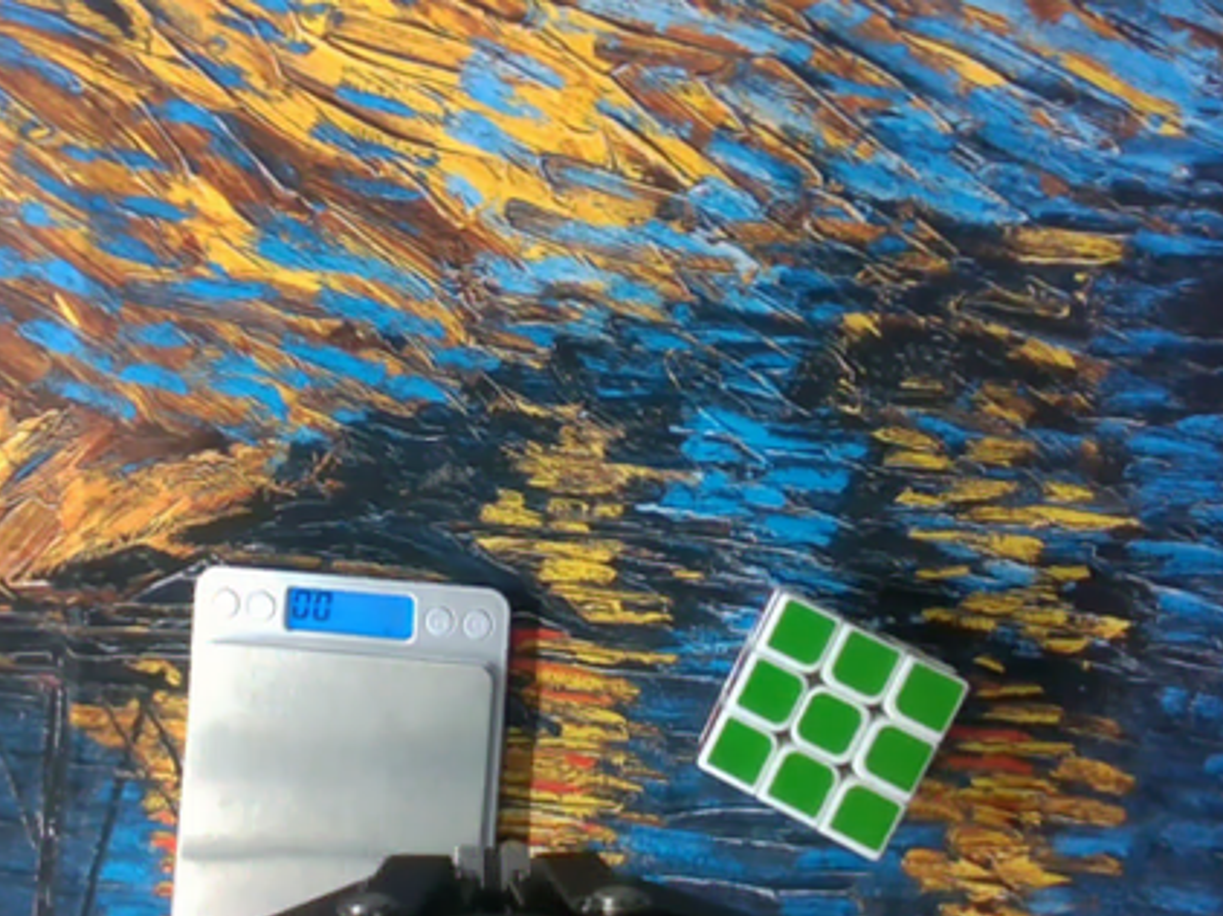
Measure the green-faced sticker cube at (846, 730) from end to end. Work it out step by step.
Physical size ≈ 5.7 cm
Edge pixels: (734, 671), (924, 772)
Size in pixels = √((924 - 734)² + (772 - 671)²) = 215 px
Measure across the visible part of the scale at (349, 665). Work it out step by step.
Physical size ≈ 10.2 cm
Edge pixels: (186, 755), (495, 777)
Size in pixels = √((495 - 186)² + (777 - 755)²) = 310 px
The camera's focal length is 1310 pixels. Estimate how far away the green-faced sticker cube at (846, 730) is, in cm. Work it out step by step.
Distance = focal length × physical size / size in pixels = 1310 × 5.7 / 215 = 34.7 cm
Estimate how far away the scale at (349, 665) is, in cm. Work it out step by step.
Distance = focal length × physical size / size in pixels = 1310 × 10.2 / 310 = 43.1 cm
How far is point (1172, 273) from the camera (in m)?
0.396
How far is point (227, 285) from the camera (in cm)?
44.1
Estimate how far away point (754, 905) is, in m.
0.415
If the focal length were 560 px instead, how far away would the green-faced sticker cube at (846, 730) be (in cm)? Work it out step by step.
Distance = focal length × physical size / size in pixels = 560 × 5.7 / 215 = 14.8 cm
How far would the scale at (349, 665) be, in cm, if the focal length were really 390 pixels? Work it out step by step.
Distance = focal length × physical size / size in pixels = 390 × 10.2 / 310 = 12.8 cm
